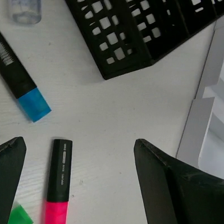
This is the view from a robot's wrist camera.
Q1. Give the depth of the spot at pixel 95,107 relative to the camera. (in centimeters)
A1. It's 30.4 cm away.

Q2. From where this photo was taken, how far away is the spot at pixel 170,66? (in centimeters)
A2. Looks like 41.0 cm.

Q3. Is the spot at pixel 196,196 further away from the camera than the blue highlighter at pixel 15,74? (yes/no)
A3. no

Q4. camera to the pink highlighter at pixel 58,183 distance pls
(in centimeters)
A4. I'd say 24.8 cm.

